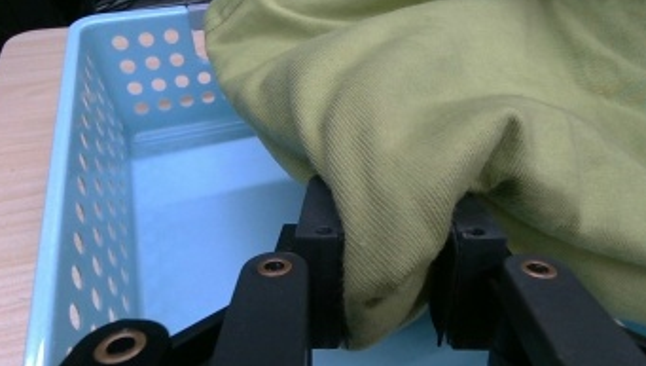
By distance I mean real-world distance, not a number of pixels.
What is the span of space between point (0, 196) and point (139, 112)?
0.311 ft

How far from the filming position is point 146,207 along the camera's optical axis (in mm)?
255

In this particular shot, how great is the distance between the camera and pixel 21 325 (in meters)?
0.207

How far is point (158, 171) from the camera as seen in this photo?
27.6 cm

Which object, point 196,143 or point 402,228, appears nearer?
point 402,228

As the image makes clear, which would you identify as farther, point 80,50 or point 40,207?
point 40,207

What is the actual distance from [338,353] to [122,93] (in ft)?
0.700

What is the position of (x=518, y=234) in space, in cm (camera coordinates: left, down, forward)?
(-5.6, 1.5, 11.5)

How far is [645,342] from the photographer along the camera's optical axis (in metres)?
0.062

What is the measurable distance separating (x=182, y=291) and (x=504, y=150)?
0.182m

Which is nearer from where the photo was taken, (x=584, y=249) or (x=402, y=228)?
(x=402, y=228)

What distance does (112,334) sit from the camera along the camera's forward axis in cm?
6.1

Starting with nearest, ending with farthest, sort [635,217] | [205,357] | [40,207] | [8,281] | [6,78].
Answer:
[205,357] → [635,217] → [8,281] → [40,207] → [6,78]

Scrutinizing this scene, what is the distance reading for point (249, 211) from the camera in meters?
0.256

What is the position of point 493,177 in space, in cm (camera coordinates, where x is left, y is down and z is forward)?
(-4.0, -0.1, 9.3)

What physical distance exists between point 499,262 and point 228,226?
0.193 metres

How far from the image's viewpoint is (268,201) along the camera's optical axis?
0.261 meters

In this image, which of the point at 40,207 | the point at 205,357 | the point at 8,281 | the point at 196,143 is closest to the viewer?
the point at 205,357

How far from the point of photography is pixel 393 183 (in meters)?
0.082

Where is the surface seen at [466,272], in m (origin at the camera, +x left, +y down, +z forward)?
(-0.027, 0.017, 0.077)

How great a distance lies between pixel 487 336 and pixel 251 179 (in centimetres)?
21.2

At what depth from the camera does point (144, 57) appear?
0.882 ft

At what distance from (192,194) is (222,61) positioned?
0.110 metres
